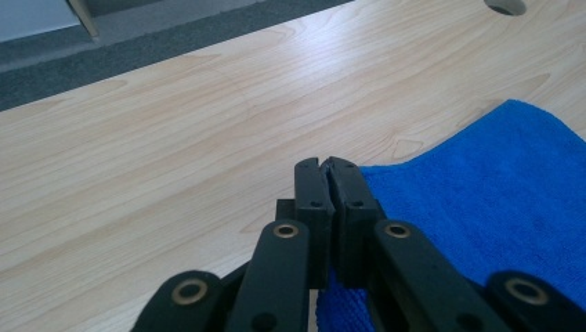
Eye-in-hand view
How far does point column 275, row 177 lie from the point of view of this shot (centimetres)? ~21.7 centimetres
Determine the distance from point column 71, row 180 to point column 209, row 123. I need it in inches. ~4.1 inches
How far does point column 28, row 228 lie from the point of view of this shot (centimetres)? ~18.9 centimetres
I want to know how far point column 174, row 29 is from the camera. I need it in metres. ~1.207 metres
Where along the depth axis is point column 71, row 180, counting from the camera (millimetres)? ~208 millimetres
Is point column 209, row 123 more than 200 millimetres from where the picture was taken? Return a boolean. true
